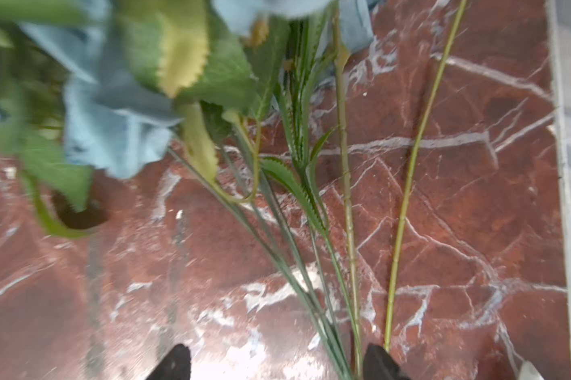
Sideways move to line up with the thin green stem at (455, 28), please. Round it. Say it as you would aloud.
Eleven centimetres right.
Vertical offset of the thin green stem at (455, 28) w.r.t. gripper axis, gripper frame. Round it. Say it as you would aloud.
Ten centimetres up.
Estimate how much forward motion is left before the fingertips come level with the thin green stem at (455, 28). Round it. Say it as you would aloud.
Thirteen centimetres.
